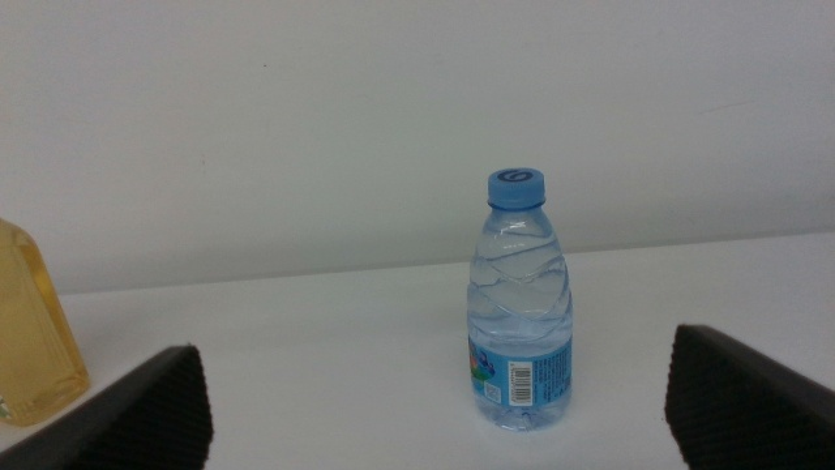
Input: Should someone who says the blue cap seen at (x=514, y=183) appears left of the gripper in the wrist camera view be corrected?
Output: yes
Input: If a perception system reported the bottle seen at (x=519, y=315)'s side relative to the gripper in the camera view with left and right swapped by a bug, which side would it report, left or right?
Output: left
